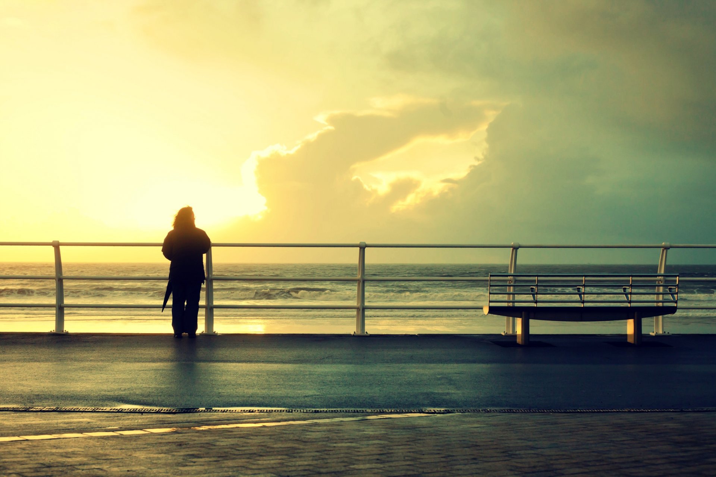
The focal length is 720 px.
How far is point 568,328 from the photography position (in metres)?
16.8

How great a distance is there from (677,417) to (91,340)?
7.44 metres

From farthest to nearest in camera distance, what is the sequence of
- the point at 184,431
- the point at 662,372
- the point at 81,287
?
the point at 81,287
the point at 662,372
the point at 184,431

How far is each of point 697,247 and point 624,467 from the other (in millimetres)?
8294

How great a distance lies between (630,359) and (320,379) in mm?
3891

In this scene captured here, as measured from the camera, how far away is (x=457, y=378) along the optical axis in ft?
23.1

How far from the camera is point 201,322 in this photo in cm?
1962

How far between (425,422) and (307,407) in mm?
1028

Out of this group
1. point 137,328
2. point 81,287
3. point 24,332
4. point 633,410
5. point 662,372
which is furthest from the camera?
point 81,287

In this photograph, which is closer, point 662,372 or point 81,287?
point 662,372

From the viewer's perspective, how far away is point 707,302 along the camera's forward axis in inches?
1716

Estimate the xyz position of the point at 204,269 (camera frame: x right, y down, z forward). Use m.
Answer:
(-2.32, 0.47, 10.82)

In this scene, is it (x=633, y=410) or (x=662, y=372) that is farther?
(x=662, y=372)

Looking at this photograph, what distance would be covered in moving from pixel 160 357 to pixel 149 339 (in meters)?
1.62

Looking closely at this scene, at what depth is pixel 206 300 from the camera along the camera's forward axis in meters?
10.1

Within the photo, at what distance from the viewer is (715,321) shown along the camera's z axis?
21812mm

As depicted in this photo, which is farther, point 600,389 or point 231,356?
point 231,356

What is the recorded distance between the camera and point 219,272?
76.9 meters

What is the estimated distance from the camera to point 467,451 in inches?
167

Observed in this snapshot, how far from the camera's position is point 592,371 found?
7.56 meters

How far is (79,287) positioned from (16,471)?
169 feet

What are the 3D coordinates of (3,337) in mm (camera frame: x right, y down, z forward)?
(-4908, 1376, 9945)

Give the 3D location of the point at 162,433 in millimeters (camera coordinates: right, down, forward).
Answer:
(-1267, 1267, 4660)
